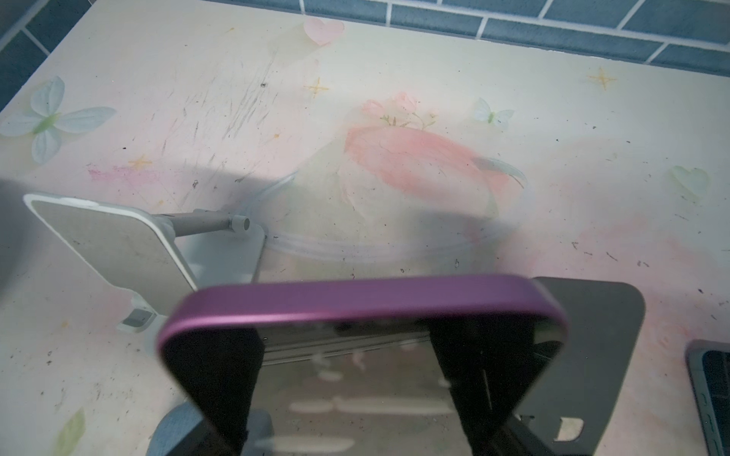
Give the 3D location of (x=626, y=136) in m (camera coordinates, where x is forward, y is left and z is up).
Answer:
(0.269, -0.285, 0.112)

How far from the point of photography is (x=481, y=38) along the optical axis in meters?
0.350

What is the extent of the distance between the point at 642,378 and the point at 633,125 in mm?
243

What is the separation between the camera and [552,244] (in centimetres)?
22.8

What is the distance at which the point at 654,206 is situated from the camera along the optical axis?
9.47 inches

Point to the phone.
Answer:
(363, 304)

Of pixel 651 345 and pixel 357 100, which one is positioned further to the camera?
pixel 357 100

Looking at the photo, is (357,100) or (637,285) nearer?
(637,285)

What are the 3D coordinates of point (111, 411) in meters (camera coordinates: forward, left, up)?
(0.185, 0.177, -0.109)

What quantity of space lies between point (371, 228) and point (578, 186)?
0.207 m

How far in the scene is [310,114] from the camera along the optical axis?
280 millimetres

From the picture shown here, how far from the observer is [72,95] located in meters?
0.291

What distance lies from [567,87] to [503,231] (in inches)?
7.96

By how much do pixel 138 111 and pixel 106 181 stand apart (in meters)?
0.085

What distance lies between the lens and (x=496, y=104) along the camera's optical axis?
0.285 metres

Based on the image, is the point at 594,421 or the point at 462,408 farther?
the point at 594,421

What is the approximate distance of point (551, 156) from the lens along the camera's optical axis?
26.0cm

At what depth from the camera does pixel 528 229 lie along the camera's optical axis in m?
0.233
